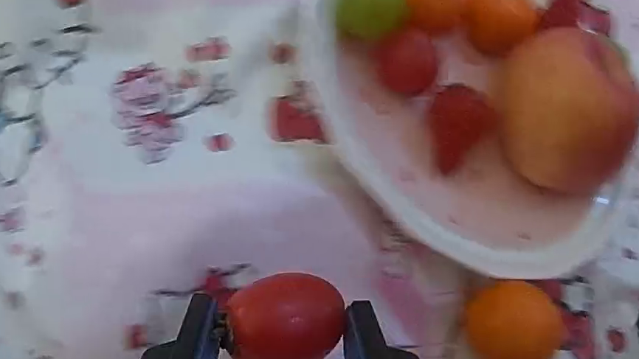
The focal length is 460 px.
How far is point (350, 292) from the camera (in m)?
0.173
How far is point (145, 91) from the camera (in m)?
0.188
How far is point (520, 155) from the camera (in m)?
0.190
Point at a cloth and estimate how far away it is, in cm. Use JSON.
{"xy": [16, 144], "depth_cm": 16.6}
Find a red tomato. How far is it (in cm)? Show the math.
Pixel: (286, 321)
Opposite edges: (230, 331), (344, 315)
Apparent size = √((344 − 230)² + (331 − 315)²) = 115 px
Real size ≈ 3.0 cm
Depth = focal length × real size / apparent size = 460 × 3.0 / 115 = 12.0 cm
